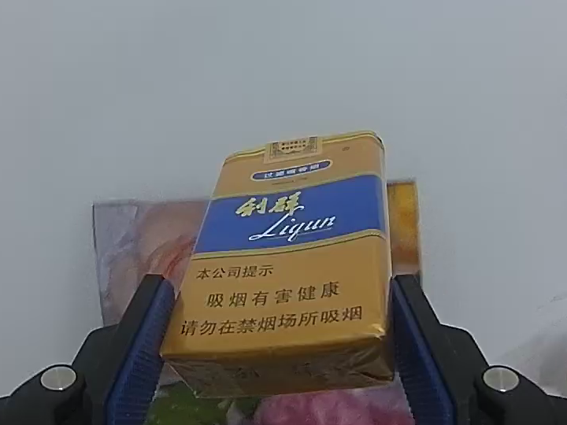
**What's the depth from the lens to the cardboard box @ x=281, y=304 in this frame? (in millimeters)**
Approximately 105 millimeters.

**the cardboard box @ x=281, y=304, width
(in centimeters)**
Just about 5.1 centimeters.

